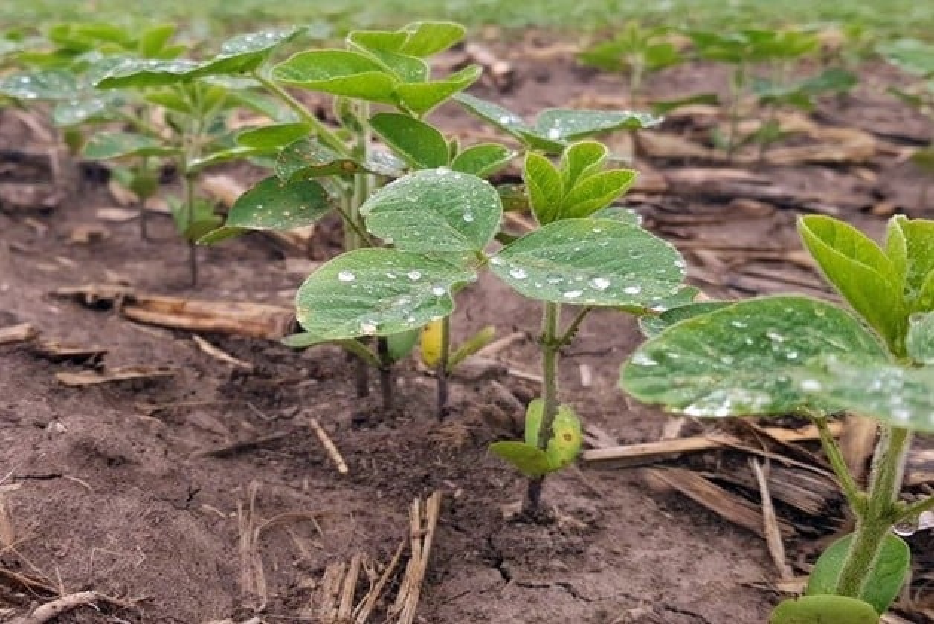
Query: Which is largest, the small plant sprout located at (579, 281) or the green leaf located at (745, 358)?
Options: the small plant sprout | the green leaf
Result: the small plant sprout
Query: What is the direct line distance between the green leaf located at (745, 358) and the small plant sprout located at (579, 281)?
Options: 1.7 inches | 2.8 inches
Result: 2.8 inches
